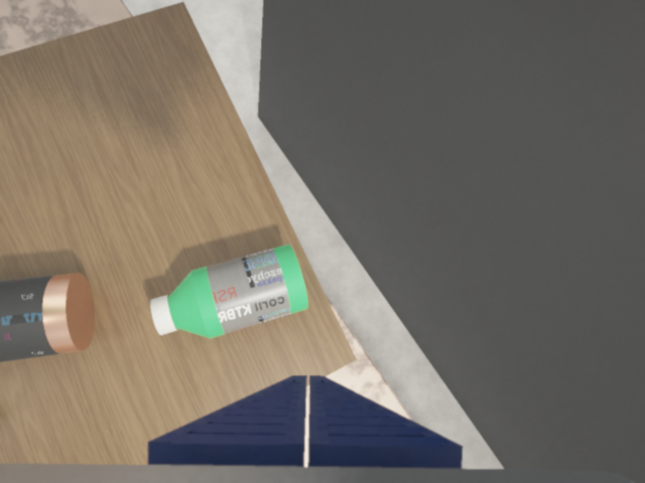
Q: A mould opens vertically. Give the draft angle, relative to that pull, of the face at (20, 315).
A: 89 degrees
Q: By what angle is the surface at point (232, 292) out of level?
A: 1 degree
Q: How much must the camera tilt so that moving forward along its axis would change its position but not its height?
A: 76 degrees
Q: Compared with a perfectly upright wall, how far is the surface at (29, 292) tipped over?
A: 56 degrees
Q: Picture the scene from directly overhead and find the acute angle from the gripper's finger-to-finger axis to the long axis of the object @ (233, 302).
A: 18 degrees
